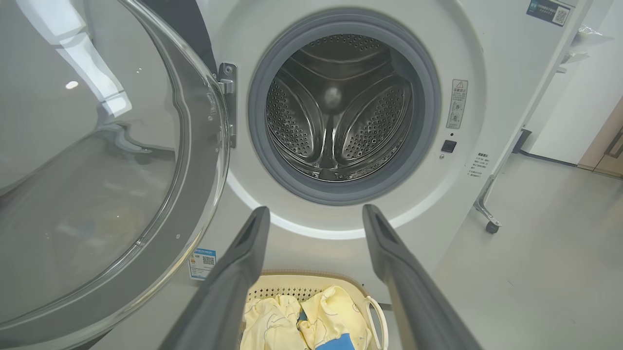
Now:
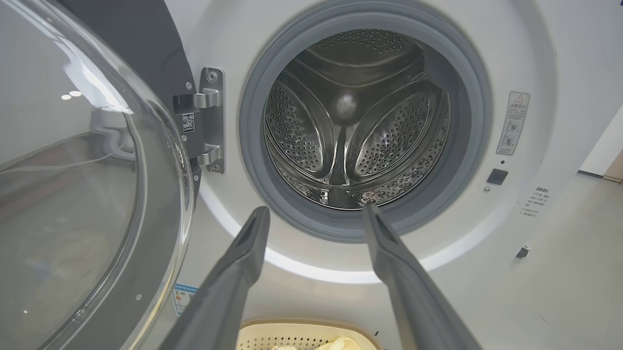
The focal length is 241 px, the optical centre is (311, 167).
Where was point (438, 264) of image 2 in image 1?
[408, 220]
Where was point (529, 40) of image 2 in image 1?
[464, 40]
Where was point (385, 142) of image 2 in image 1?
[368, 129]
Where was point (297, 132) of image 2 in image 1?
[290, 121]
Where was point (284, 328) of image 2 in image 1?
[285, 280]
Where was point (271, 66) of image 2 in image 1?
[274, 62]
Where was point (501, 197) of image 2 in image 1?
[452, 162]
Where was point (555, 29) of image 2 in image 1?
[481, 32]
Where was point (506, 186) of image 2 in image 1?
[455, 154]
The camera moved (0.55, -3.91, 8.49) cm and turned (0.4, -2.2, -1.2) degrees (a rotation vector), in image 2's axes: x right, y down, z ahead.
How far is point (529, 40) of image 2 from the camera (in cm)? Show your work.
Same point in image 1: (464, 40)
Lens distortion: too large to triangulate
Depth ≈ 23.0 cm
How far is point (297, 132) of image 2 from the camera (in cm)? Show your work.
Same point in image 1: (290, 121)
Lens distortion: small
Corrected for the turn = (290, 121) rotated by (-0.4, 2.2, 1.2) degrees = (300, 123)
Disparity in y = 123 - 132 = -9 px, too small to triangulate
Depth ≈ 58.5 cm
